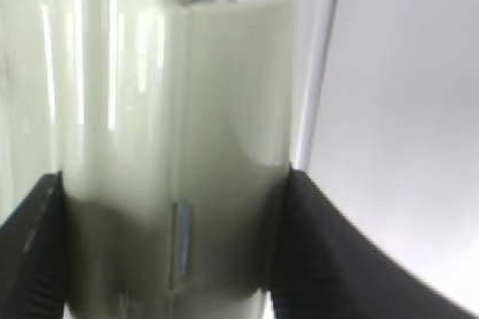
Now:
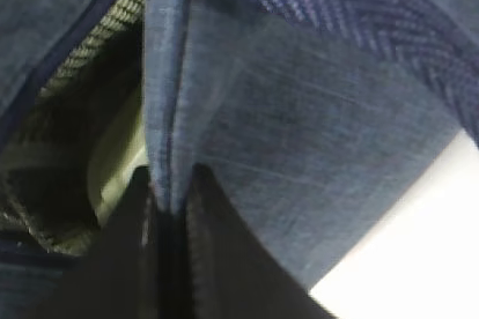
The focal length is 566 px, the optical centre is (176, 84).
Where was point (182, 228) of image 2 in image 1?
on the gripper
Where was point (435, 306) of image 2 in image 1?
out of view
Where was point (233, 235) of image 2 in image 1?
on the gripper
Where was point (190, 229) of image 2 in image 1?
on the gripper
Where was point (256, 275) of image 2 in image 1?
on the gripper
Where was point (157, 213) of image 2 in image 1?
on the gripper
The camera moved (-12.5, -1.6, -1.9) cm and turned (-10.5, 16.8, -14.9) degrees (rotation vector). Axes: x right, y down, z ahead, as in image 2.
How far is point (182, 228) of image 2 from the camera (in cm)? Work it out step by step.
Match in image 1: it moves with the camera, so can't triangulate
Depth ≈ 10.0 cm
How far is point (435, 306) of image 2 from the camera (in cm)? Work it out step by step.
Match in image 1: out of view, so can't triangulate
Depth ≈ 25.0 cm
